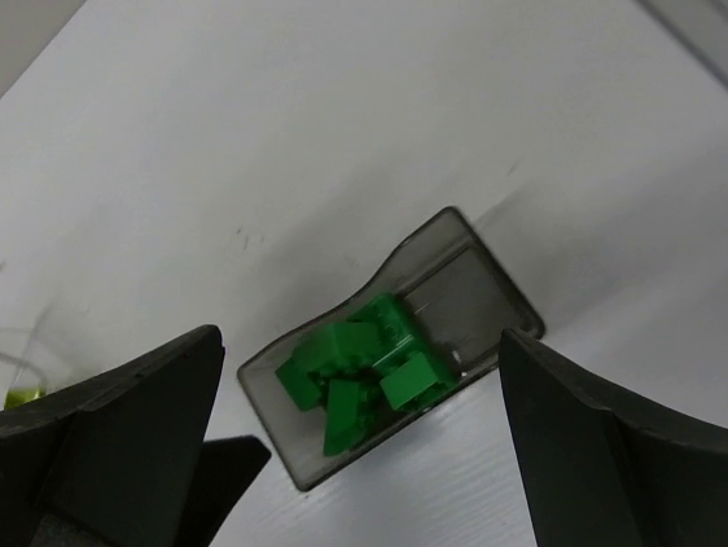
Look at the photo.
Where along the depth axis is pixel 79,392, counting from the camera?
about 95 millimeters

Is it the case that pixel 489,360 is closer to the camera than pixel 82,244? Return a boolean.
true

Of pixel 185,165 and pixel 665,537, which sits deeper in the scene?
pixel 185,165

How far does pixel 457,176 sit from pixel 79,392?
about 267 millimeters

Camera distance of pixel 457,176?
about 322 millimeters

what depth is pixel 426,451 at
about 315 millimeters

